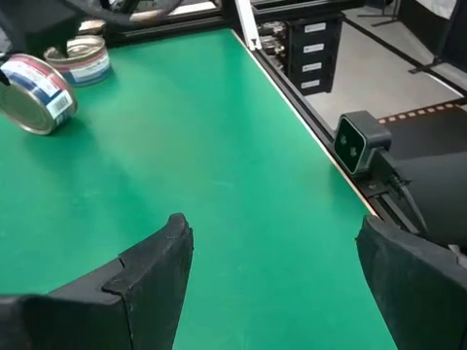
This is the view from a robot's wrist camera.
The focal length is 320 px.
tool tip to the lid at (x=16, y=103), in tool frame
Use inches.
10.7 in to the left, 0.5 in up and 10.4 in forward.

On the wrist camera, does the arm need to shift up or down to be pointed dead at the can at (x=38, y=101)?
Up.

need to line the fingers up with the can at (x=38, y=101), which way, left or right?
Left.

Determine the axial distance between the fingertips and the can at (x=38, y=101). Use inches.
10.0 in.

